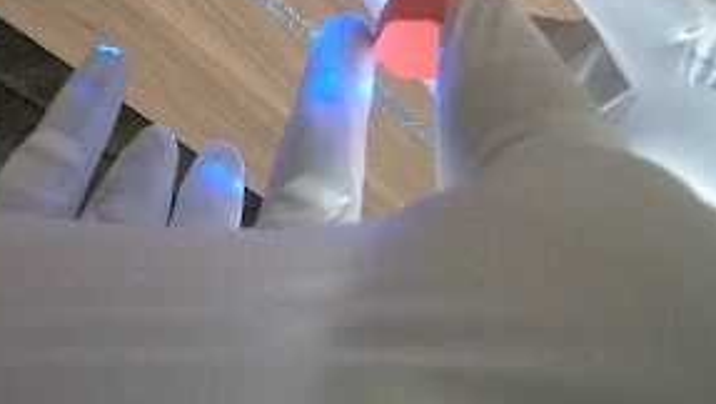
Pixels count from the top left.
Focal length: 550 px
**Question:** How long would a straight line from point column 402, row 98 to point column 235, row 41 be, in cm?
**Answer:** Around 13.8 centimeters.

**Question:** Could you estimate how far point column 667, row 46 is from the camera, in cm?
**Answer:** Around 16.2 centimeters.

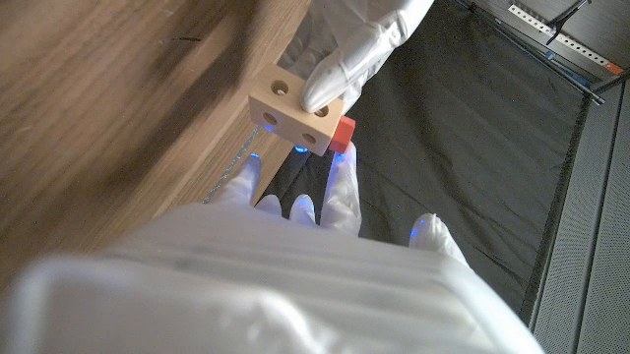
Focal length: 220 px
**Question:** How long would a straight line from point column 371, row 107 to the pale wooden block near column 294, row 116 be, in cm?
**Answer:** Around 65.0 centimeters.

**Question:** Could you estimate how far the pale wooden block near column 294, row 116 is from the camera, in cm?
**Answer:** Around 13.0 centimeters.

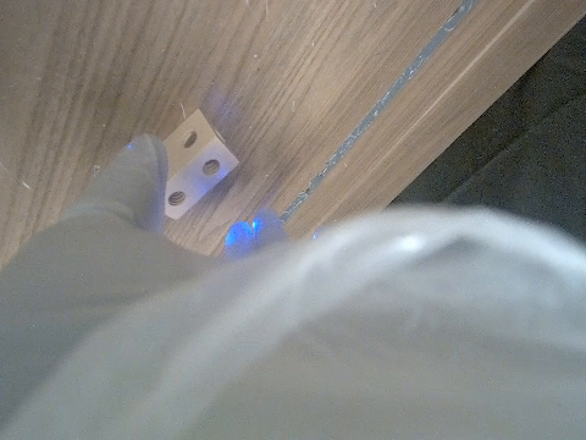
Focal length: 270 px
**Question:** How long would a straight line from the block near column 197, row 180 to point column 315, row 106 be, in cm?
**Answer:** Around 12.0 centimeters.

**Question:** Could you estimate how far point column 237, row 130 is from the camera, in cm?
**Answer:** Around 20.2 centimeters.

